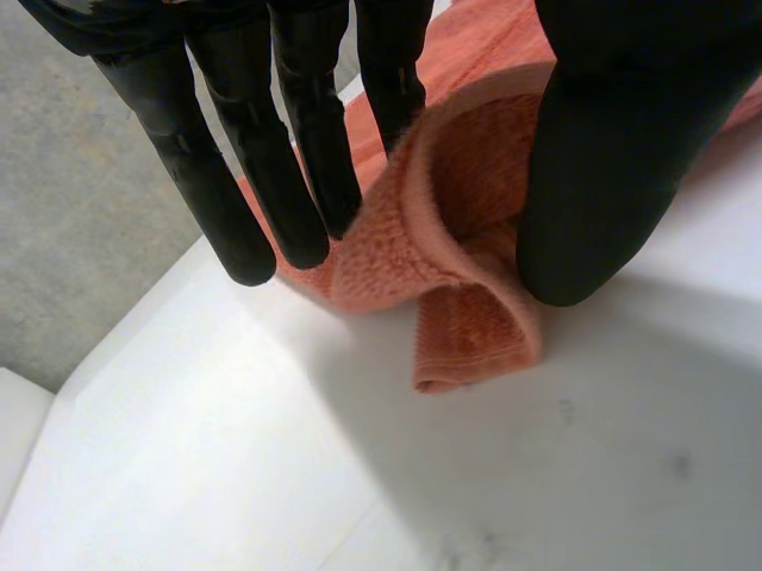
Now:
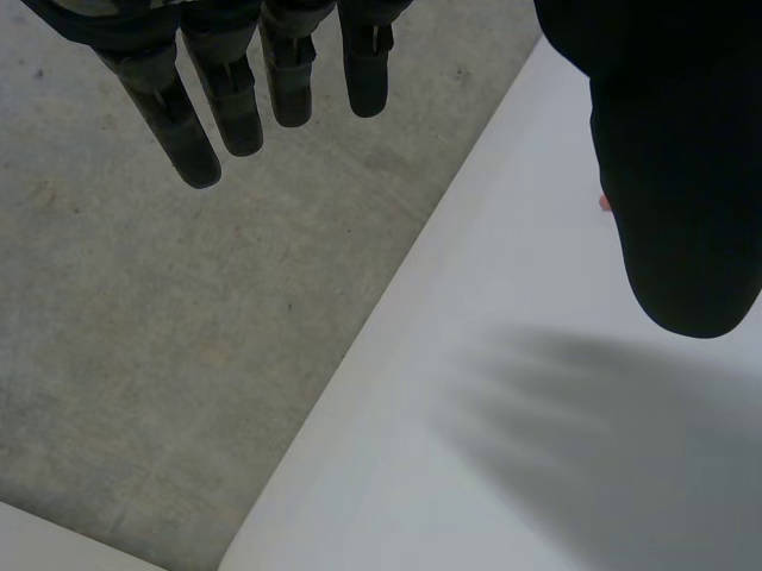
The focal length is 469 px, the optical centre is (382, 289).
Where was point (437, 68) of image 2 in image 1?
out of view
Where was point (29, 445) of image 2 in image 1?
out of view
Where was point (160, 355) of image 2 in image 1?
[24, 134]
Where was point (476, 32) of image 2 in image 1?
out of view
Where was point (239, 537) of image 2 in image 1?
[96, 350]
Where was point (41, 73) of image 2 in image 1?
out of view
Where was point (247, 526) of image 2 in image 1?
[105, 340]
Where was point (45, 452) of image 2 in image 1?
out of view
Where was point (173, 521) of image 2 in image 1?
[20, 323]
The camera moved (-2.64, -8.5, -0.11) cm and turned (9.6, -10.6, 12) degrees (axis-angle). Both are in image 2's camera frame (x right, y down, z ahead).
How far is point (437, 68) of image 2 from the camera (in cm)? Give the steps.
Match in image 1: out of view, so can't triangulate
Depth by eye: about 67.6 cm
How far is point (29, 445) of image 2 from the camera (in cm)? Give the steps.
Match in image 1: out of view, so can't triangulate
Depth by eye: about 54.4 cm
